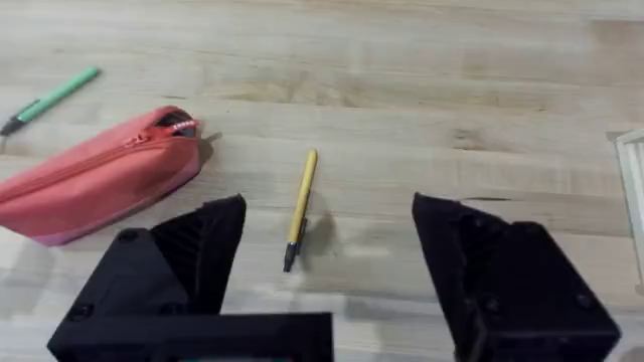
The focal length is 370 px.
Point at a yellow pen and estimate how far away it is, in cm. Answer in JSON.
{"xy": [300, 205], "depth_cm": 43.1}
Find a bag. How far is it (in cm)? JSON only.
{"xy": [101, 176], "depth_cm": 37.7}
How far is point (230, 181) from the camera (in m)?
0.448
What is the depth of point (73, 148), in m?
0.389
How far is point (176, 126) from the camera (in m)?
0.393
